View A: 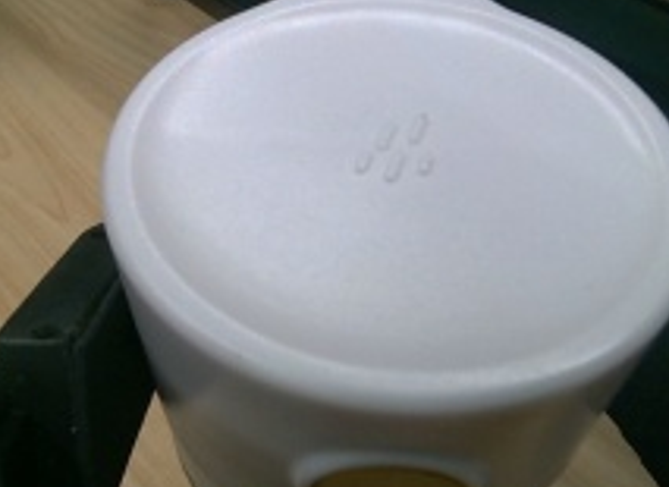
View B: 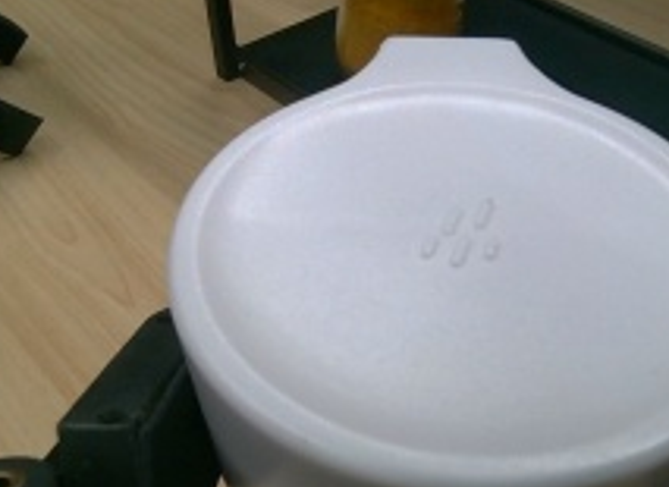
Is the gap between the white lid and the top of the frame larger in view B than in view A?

yes

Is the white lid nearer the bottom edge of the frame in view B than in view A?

yes

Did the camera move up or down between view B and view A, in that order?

down

